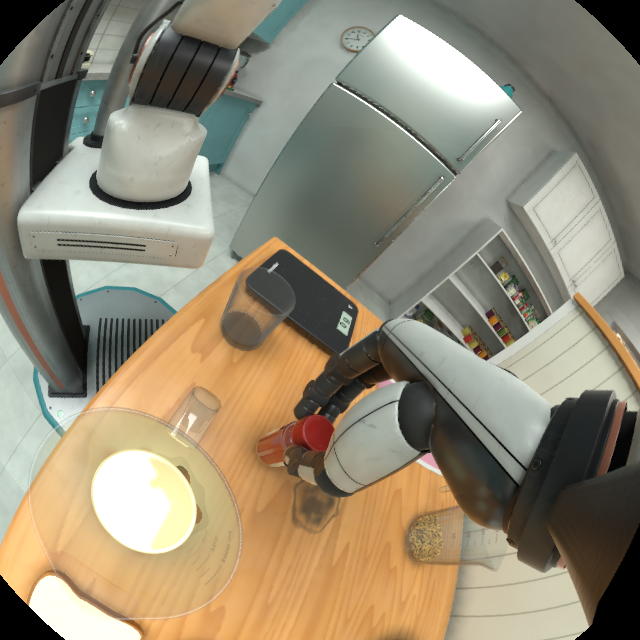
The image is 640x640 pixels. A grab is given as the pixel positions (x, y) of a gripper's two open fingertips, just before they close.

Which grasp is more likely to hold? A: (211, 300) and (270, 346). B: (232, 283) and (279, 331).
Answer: B

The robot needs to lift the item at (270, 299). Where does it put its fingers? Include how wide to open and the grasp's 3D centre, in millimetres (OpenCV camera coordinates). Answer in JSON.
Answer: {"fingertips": [[229, 285], [286, 323]], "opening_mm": 90, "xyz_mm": [-81, -20, 315]}

